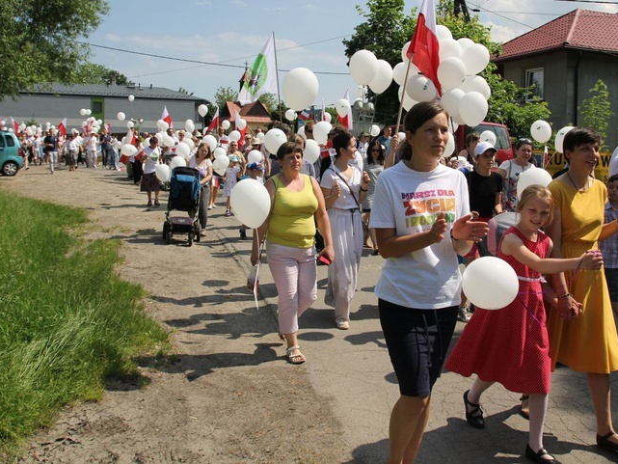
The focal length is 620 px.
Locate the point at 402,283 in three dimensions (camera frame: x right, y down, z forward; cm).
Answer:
(48, 26, 322)

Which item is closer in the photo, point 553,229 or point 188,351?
point 553,229

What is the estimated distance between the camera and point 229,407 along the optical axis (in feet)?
14.7

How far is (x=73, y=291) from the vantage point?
5.79 meters

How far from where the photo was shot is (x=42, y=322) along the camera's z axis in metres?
4.86

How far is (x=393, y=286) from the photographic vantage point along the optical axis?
3.24m

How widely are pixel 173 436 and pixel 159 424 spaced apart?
0.66ft

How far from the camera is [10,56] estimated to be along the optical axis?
24738mm

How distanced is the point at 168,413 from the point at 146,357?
1104 millimetres

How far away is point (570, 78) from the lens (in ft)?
106

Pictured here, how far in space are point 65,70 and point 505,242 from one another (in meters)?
29.6

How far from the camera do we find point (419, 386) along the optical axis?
3135 mm

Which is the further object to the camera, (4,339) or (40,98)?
(40,98)

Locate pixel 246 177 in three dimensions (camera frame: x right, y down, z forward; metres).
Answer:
(-1.30, -1.14, 12.83)

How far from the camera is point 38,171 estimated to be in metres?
29.3

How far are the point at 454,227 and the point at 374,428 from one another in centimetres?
176

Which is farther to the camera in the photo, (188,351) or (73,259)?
(73,259)

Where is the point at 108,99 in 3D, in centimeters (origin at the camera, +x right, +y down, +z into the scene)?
(-2351, -1548, 7224)

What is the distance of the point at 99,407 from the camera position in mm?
4293

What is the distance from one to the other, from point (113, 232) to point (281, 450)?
9101 millimetres

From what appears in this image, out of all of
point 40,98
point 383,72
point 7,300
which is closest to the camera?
point 7,300

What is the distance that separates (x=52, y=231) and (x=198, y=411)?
6.82 meters

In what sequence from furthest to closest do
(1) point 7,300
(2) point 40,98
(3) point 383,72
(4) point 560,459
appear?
(2) point 40,98 → (3) point 383,72 → (1) point 7,300 → (4) point 560,459
